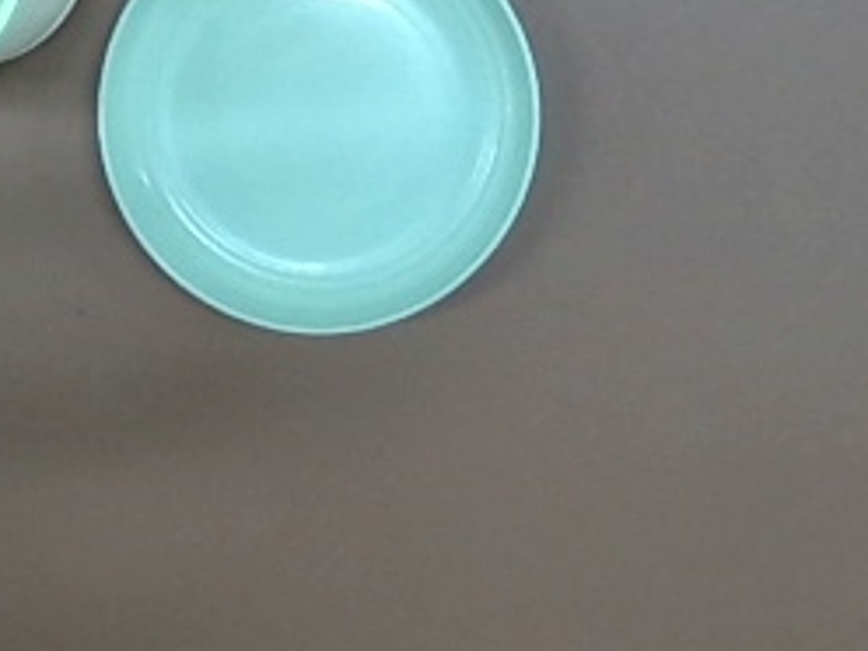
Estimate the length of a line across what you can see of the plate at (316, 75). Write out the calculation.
Physical span: about 19.8 cm
Edge pixels: (99, 115), (537, 115)
Span in pixels = 537 - 99 = 438 px
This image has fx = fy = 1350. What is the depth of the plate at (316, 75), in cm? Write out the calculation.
Distance = focal length * physical span / span in pixels = 1350 * 19.8 / 438 = 61.0 cm
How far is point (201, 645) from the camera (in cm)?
68.1
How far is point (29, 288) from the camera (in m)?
0.649
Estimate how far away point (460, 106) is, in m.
0.619
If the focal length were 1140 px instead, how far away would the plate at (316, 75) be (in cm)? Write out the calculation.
Distance = focal length * physical span / span in pixels = 1140 * 19.8 / 438 = 51.5 cm
